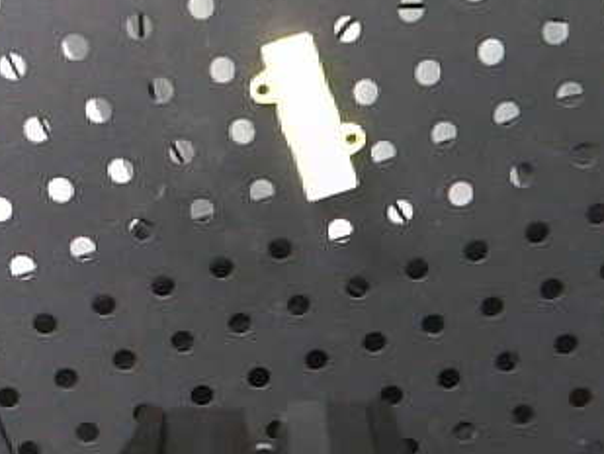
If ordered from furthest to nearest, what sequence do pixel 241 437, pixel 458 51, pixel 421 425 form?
pixel 421 425
pixel 458 51
pixel 241 437

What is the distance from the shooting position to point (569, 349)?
0.25 meters

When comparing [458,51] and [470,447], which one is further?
[470,447]

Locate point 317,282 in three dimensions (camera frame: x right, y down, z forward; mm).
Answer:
(4, 14, 239)

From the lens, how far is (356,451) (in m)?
0.10

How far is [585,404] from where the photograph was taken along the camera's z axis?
0.25 meters

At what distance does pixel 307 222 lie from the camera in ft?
0.77

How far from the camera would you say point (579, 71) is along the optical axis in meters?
0.23

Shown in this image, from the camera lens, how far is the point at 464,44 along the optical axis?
0.23 m

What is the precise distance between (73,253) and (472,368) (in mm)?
104

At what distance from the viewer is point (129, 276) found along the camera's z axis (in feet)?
0.77

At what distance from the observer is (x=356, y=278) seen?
0.24 m

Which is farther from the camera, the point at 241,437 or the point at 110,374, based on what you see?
the point at 110,374

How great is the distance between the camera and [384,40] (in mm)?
226

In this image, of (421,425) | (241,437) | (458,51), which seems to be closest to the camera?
(241,437)

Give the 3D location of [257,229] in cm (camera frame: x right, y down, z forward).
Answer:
(-1.1, 0.1, 23.4)

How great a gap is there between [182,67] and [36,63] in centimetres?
3.3

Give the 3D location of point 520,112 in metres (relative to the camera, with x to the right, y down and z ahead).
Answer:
(0.052, -0.027, 0.232)

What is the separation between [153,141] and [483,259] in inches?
3.38

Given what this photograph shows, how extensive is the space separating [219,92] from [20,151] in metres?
0.05

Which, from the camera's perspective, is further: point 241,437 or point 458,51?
point 458,51

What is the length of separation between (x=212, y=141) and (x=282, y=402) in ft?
0.23
